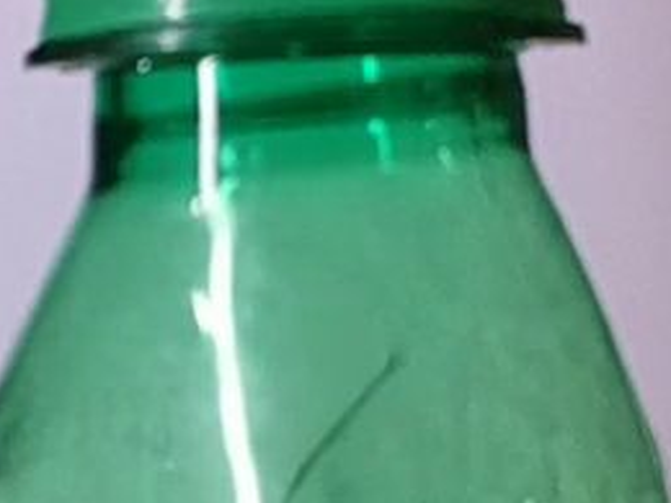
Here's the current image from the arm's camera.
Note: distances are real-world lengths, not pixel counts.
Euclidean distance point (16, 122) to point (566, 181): 0.38 meters.
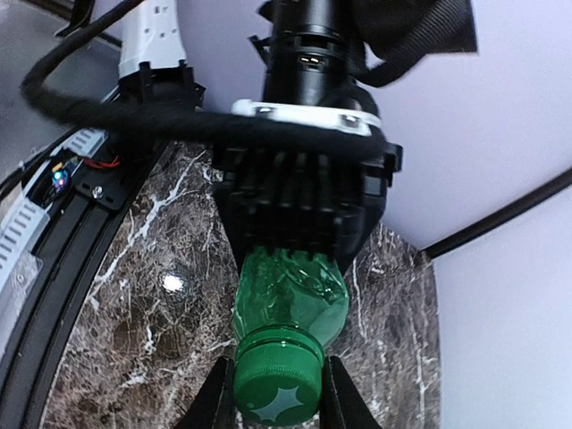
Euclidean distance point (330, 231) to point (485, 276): 0.76 meters.
